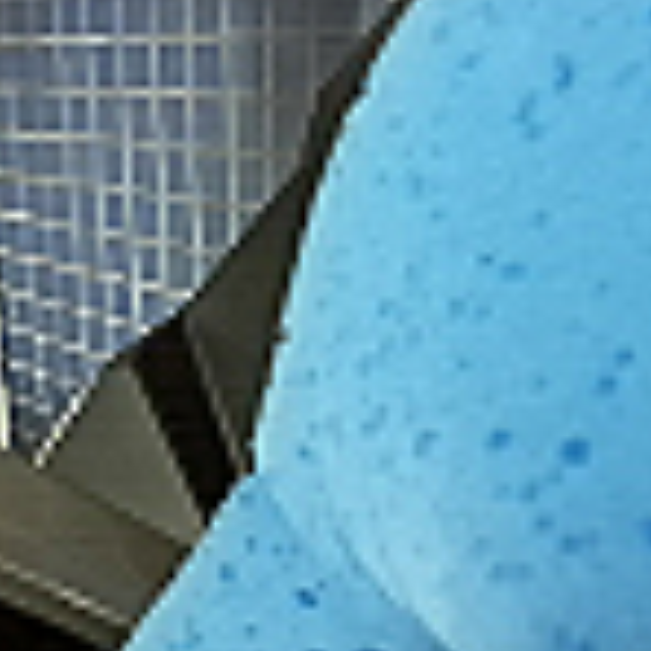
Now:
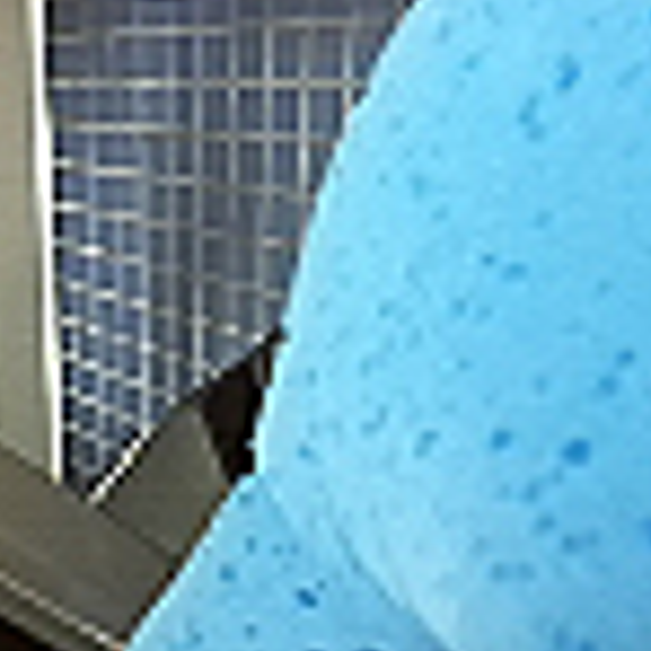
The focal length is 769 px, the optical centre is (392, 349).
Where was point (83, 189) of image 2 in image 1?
[6, 154]
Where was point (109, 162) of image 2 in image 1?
[33, 127]
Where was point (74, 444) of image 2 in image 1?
[19, 414]
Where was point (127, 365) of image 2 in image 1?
[65, 330]
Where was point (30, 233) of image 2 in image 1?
out of view
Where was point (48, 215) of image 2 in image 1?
out of view
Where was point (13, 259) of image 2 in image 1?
out of view
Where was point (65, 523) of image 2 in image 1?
out of view
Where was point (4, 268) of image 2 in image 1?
out of view
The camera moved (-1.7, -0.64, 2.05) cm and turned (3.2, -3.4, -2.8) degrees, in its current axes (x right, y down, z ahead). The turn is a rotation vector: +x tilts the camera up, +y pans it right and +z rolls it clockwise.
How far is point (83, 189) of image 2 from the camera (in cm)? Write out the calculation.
Same point in image 1: (6, 154)
Lens distortion: small
Without the rotation = (6, 154) rotated by (-3.2, 3.4, 2.8) degrees = (74, 187)
Parallax in x = 74 − 83 = -9 px, too small to triangulate
Depth by eye ≈ 102.0 cm
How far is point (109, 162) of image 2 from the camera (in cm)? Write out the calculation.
Same point in image 1: (33, 127)
Lens distortion: small
Without the rotation = (33, 127) rotated by (-3.2, 3.4, 2.8) degrees = (102, 162)
Parallax in x = 102 − 109 = -7 px, too small to triangulate
Depth by eye ≈ 97.1 cm
